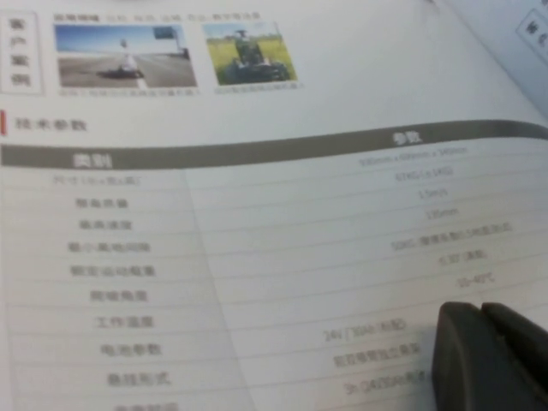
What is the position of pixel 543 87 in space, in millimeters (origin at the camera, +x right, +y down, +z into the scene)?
(106, -48, 202)

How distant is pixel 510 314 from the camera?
10.3 centimetres

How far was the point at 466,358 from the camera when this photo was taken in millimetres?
86

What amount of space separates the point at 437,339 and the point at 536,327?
2.0cm

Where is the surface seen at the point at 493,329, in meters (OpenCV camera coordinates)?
(0.041, 0.022, 0.097)

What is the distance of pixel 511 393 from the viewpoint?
0.248ft

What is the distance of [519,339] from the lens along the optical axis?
3.67 inches

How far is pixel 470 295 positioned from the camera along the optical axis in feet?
0.460

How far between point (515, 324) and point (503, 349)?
0.012 metres

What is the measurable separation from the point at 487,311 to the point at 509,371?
0.083 ft

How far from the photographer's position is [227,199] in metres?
0.145

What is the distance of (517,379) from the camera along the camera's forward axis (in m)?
0.079

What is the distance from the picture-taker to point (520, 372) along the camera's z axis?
0.082 meters

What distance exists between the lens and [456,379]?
9.5 centimetres

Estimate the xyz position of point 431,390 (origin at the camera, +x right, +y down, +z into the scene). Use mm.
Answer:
(38, 42, 123)
